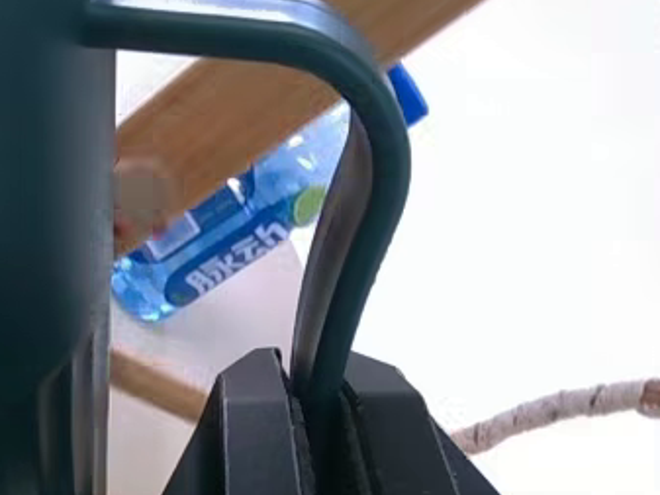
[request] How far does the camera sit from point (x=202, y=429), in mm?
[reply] 80 millimetres.
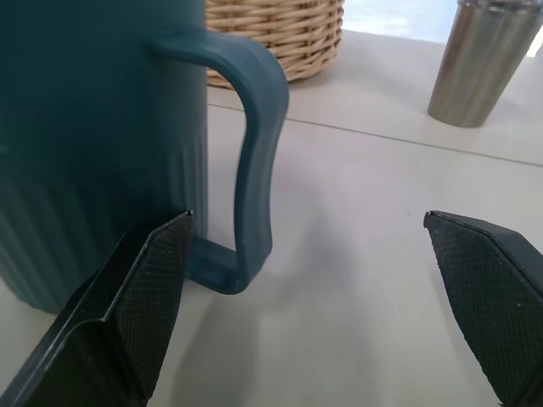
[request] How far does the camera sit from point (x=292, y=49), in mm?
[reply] 271 millimetres.
